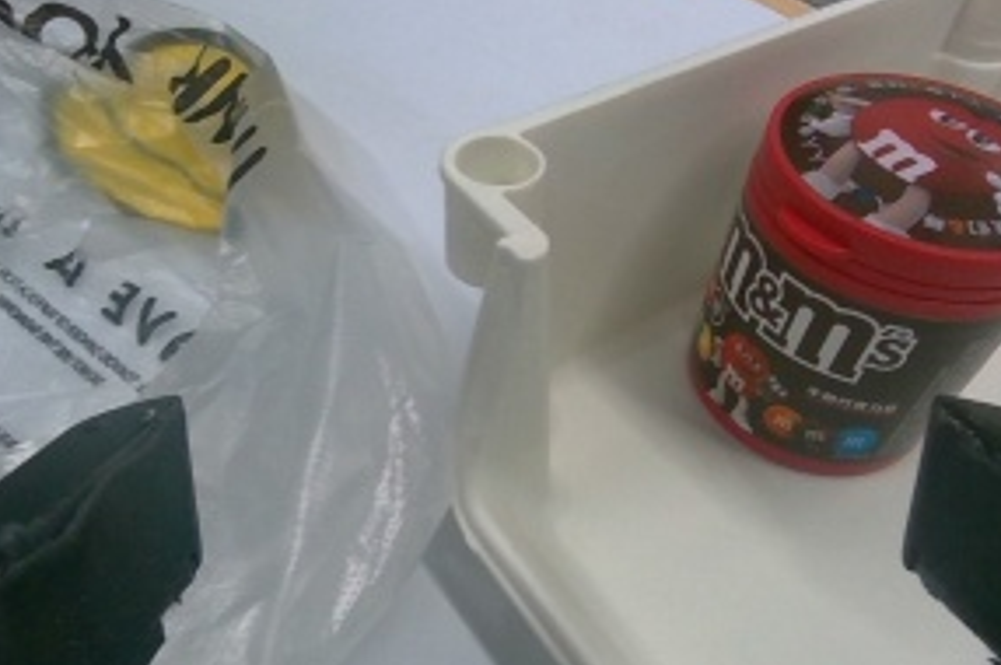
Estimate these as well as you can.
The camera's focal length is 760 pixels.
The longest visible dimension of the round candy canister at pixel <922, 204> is 9 cm.
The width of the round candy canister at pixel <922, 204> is 6 cm.
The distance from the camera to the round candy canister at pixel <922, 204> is 14 cm.
